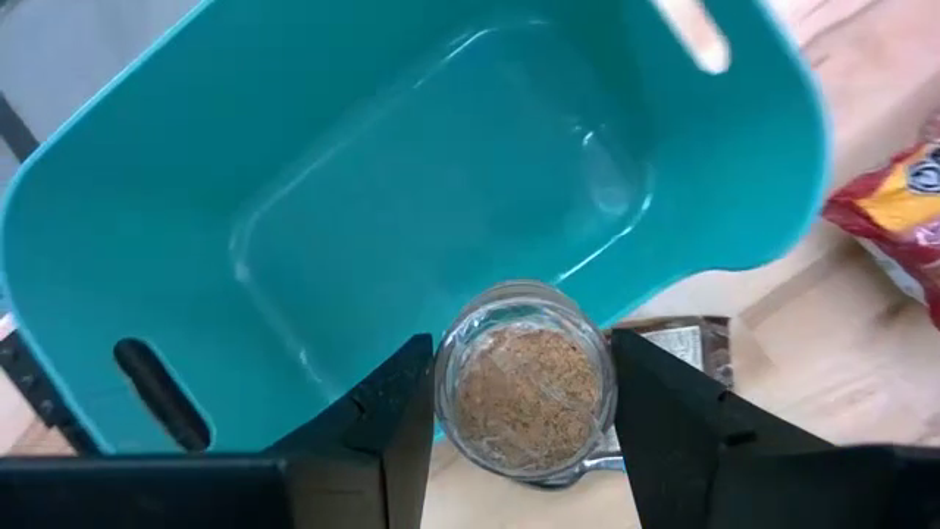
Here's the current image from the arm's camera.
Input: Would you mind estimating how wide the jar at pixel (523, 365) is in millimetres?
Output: 36 millimeters
